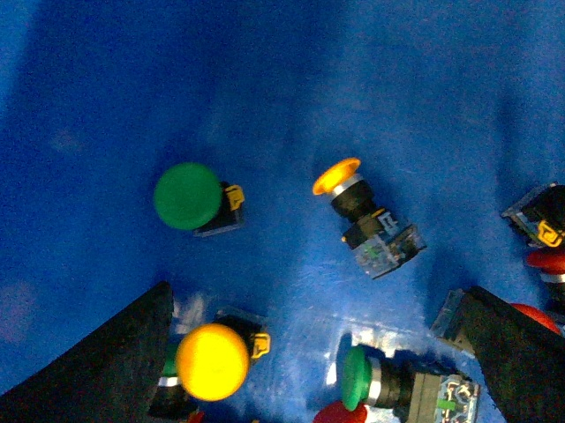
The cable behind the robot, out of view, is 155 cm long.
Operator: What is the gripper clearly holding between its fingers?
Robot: Nothing that can be clearly seen.
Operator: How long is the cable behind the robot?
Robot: The cable behind the robot is 155 cm long.
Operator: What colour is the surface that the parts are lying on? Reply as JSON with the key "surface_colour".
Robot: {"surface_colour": "blue"}
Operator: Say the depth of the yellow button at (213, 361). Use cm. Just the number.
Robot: 17.5
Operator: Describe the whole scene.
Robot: Several small parts that look like push buttons or switches are scattered on a plain background. They have round green, orange or red caps, with black, grey or clear bodies. Two dark, blurry shapes, probably gripper fingers, reach in from the lower left and lower right.
